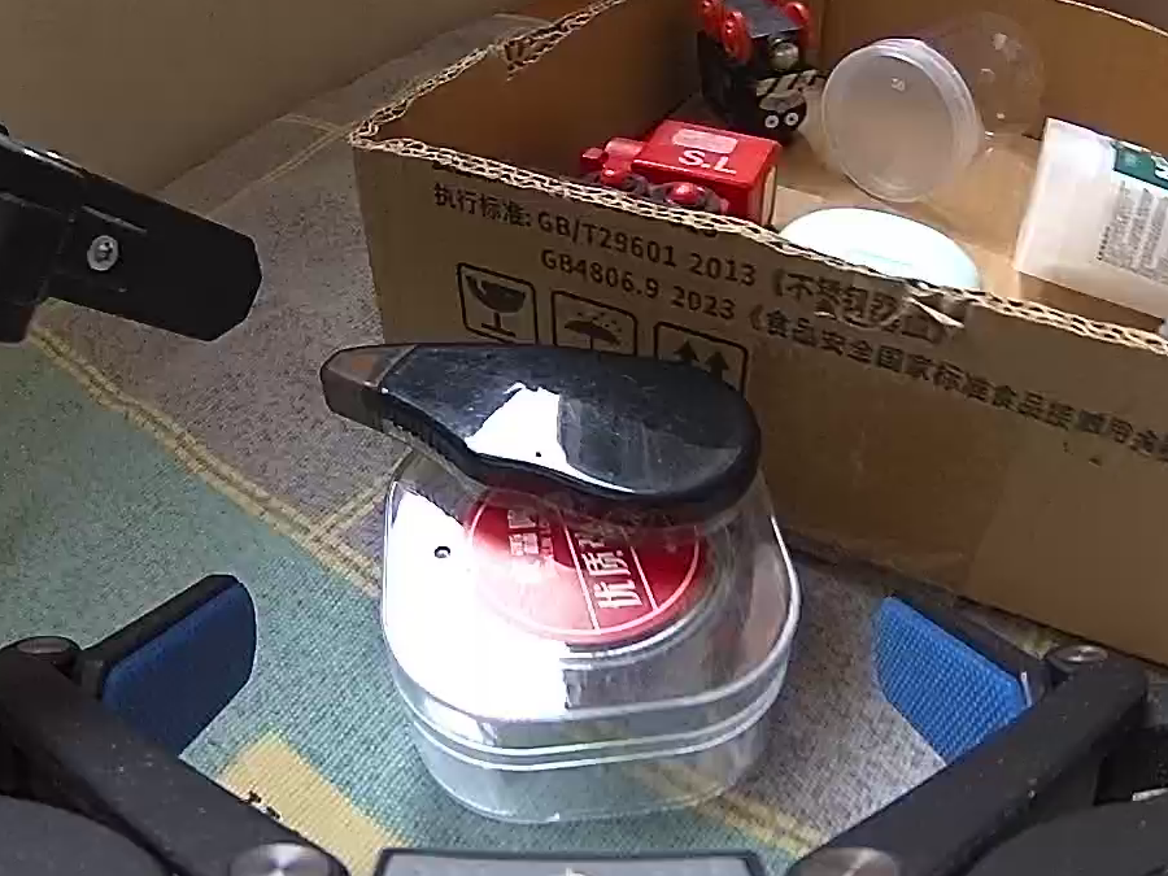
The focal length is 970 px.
Query: Sliding the green label near (1131,158) straight sideways in the image until it meets the red label near (575,580), which direction would it travel: left or right?
Result: left
Query: If this photo is mirrored horizontally, which side of the green label near (1131,158) will the red label near (575,580) be on, right or left?
Result: right
Query: Suppose the cardboard box near (1007,447) moved straight down the image without any sideways drift. Would it end up in the left half of the frame?
Result: no
